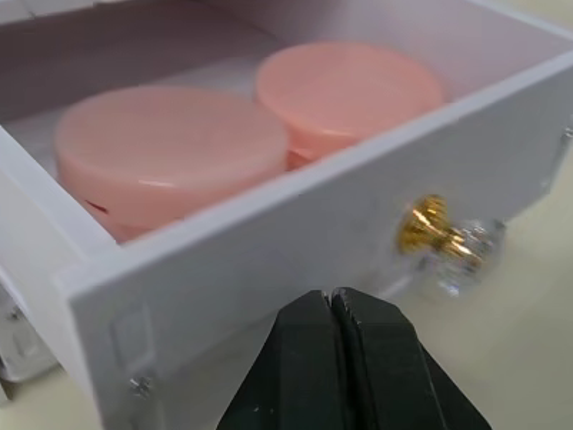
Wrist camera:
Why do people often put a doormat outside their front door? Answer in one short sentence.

It lets people wipe dirt off their shoes before they come inside.

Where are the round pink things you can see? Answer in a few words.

Inside the open white drawer.

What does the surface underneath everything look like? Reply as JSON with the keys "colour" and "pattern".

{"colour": "cream", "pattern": "plain"}

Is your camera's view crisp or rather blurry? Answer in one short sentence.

The view is rather blurry, with soft edges and little fine detail.

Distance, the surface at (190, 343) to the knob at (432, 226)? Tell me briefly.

About 6 cm apart.

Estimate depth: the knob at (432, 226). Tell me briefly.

About 11 cm.

